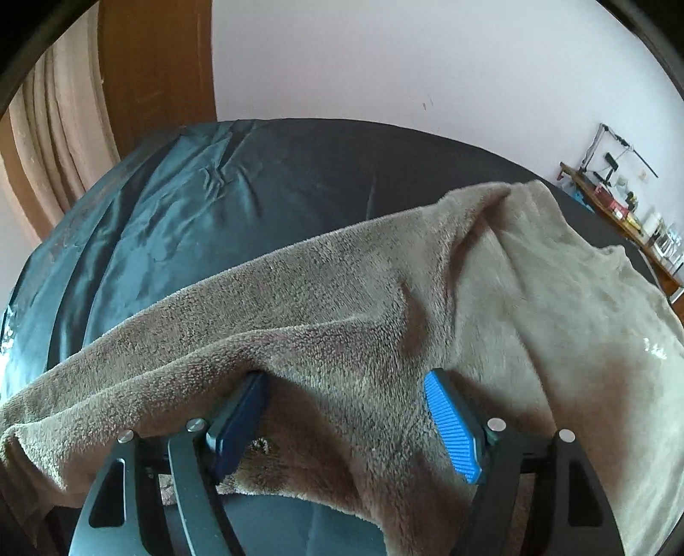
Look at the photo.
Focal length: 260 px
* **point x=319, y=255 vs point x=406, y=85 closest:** point x=319, y=255
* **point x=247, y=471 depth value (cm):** 9
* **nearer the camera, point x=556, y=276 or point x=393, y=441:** point x=393, y=441
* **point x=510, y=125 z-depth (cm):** 101
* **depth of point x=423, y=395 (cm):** 10
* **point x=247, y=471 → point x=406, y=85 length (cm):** 152
